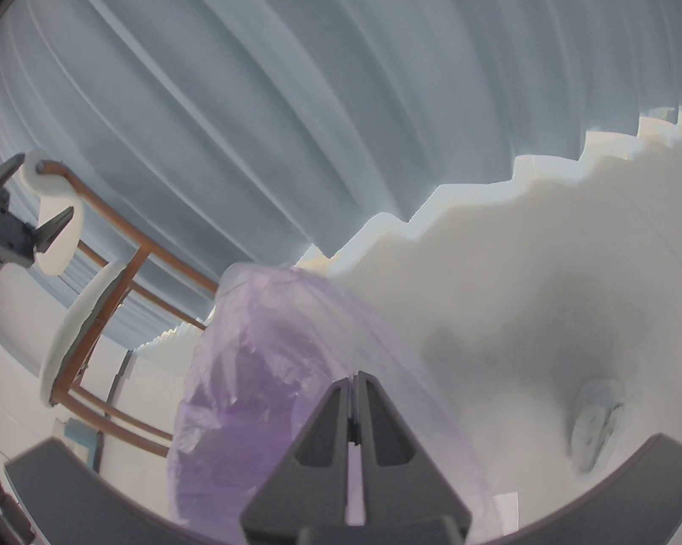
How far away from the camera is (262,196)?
1.778ft

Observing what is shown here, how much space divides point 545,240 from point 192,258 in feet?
2.834

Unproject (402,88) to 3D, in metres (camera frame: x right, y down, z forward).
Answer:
(0.107, -0.340, 0.317)

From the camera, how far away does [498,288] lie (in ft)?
0.929

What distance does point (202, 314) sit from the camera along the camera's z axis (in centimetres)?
85.1

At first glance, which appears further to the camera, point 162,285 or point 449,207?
point 162,285

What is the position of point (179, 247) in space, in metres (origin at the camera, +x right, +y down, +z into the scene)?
(-0.499, -0.073, 0.587)

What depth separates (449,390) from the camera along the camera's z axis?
0.827 feet

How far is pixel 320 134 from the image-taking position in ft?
1.335

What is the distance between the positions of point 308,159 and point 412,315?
37.8cm

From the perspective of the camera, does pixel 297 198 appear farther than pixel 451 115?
Yes

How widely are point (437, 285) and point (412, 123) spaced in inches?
12.76

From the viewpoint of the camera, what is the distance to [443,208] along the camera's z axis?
0.457 metres

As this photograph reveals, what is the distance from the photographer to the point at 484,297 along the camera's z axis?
0.292 m

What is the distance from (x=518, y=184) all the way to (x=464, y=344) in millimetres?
353

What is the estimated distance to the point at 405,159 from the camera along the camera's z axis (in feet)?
1.308

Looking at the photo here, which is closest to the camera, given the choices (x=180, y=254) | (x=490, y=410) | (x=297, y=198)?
(x=490, y=410)

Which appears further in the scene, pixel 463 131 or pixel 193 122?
pixel 193 122

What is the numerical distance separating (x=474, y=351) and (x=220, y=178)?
24.79 inches

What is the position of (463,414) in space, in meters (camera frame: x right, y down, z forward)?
(0.152, 0.183, 0.222)

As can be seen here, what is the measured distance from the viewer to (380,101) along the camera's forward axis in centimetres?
32.6

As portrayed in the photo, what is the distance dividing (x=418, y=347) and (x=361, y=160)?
0.353 meters

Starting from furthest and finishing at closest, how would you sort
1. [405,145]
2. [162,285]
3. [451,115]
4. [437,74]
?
[162,285] > [405,145] > [451,115] > [437,74]
